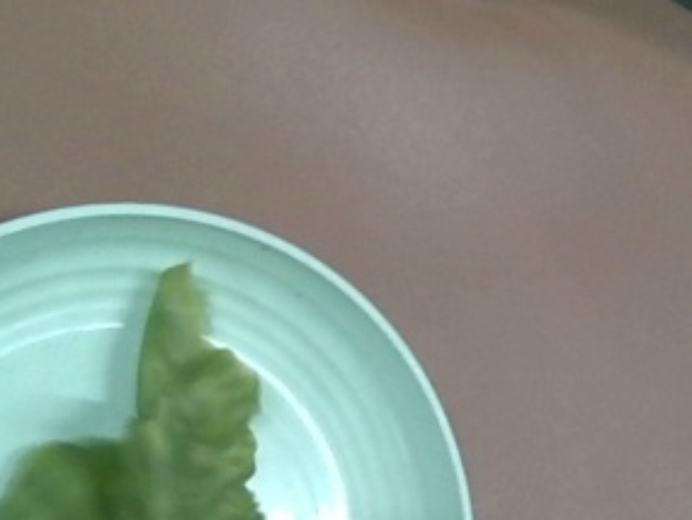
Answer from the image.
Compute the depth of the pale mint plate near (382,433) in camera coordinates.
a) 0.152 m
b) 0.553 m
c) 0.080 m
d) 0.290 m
d
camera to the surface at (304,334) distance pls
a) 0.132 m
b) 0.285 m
b
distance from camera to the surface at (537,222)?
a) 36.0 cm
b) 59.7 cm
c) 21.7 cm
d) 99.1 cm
a
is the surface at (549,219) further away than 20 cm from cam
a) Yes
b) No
a
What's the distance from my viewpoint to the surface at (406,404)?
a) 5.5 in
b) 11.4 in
b
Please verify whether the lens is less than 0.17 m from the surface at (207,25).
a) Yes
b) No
b
